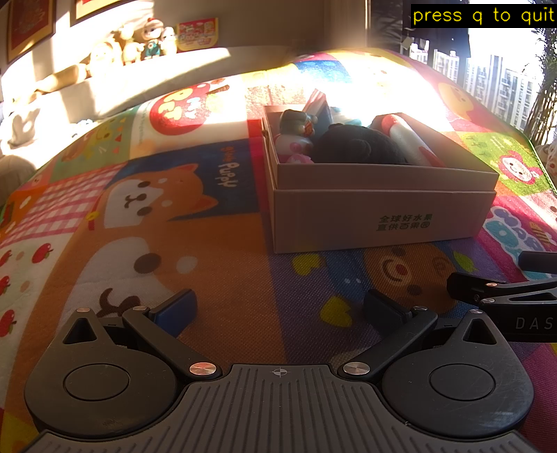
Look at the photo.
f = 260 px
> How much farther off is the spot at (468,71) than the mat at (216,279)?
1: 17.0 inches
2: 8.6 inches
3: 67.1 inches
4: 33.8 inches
3
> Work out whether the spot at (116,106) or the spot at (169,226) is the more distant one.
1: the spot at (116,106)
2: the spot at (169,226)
1
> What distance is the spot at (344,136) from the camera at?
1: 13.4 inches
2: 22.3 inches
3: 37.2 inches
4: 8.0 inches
4
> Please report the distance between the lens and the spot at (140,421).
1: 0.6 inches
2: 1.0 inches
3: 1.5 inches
3
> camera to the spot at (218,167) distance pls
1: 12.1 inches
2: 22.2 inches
1
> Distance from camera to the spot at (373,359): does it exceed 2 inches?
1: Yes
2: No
1
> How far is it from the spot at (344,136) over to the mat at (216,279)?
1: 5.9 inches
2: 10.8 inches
1
